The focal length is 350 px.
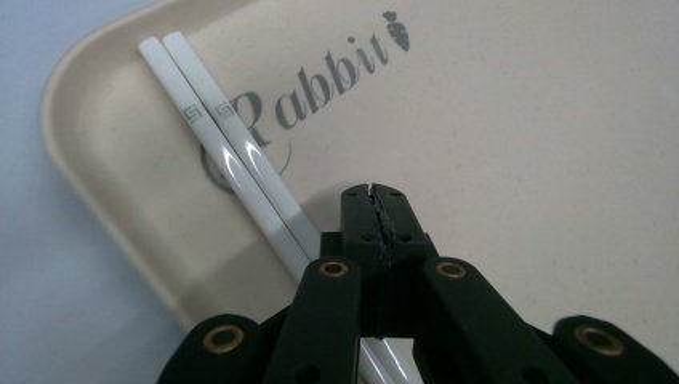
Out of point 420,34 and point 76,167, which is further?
point 420,34

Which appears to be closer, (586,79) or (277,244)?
(277,244)

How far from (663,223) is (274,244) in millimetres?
162

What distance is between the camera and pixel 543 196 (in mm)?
139

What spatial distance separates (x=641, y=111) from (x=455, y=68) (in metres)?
0.10

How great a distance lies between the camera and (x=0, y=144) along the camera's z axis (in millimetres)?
108

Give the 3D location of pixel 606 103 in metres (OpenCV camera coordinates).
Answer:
(0.125, -0.042, 0.161)

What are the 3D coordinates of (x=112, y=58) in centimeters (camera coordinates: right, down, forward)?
(-7.5, -4.4, 11.4)

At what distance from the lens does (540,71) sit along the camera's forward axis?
0.16 meters

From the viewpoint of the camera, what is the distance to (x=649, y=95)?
16.9cm

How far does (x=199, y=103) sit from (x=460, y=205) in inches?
4.02

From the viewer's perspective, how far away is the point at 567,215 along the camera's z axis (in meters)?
0.14

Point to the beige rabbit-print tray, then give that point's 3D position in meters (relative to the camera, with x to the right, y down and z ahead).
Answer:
(521, 120), at (0.078, -0.031, 0.148)

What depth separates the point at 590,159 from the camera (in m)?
0.15

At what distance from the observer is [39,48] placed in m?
0.12

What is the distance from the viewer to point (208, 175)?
11.6cm

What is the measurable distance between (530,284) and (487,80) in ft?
0.28

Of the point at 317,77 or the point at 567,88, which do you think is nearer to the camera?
the point at 317,77
